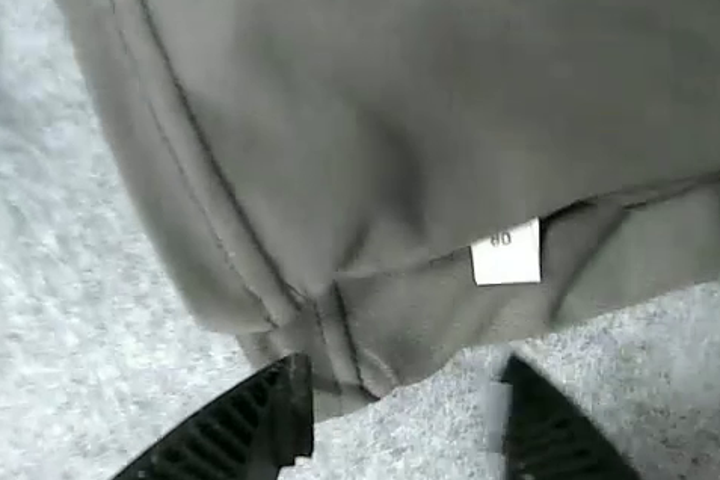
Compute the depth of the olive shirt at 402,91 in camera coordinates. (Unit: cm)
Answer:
~16.1 centimeters.
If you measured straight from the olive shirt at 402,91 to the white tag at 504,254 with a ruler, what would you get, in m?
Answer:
~0.047 meters.
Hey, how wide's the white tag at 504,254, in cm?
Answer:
~1.7 centimeters.
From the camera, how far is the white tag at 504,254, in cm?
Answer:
~16.9 centimeters.
